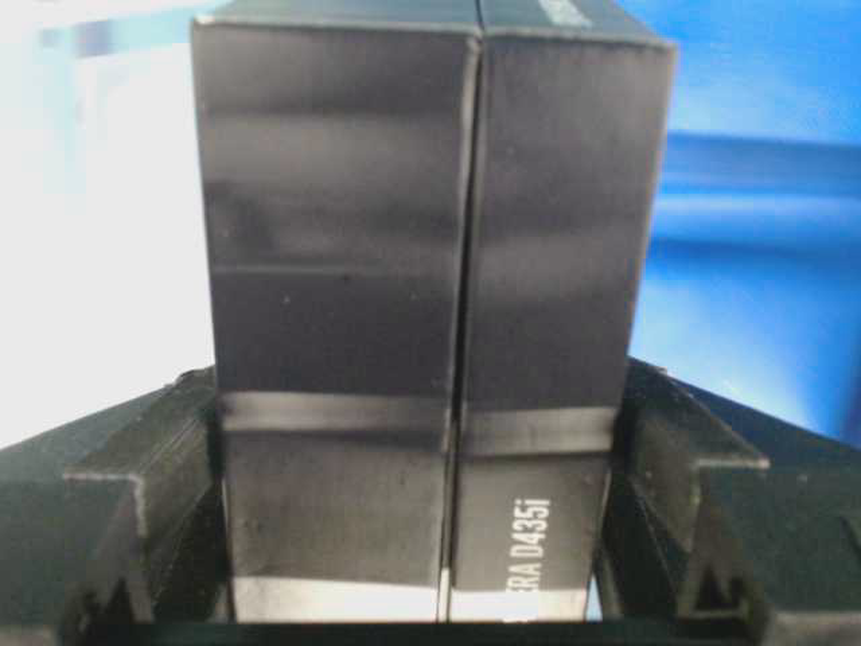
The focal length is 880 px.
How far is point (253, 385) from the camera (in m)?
0.111
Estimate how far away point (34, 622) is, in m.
0.079
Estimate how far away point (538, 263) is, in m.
0.102
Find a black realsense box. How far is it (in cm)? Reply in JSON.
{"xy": [337, 111], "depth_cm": 9.5}
